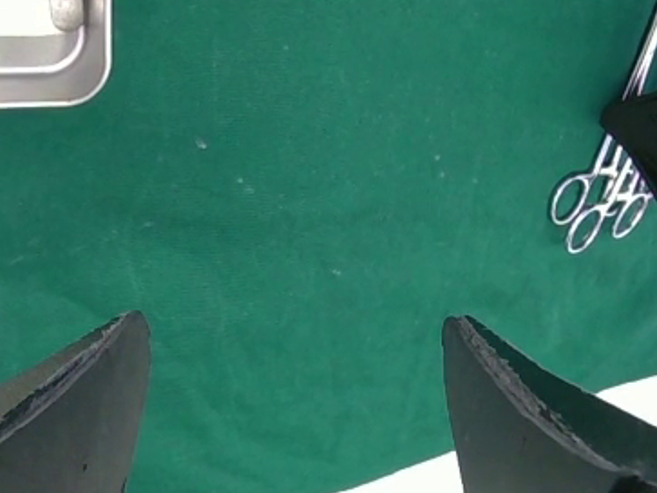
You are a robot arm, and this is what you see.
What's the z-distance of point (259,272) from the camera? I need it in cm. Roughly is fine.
31 cm.
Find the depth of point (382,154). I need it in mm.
315 mm.
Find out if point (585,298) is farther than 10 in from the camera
Yes.
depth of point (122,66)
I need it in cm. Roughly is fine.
24 cm.
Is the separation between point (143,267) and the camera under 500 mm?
Yes.
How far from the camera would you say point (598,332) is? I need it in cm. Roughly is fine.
50 cm.
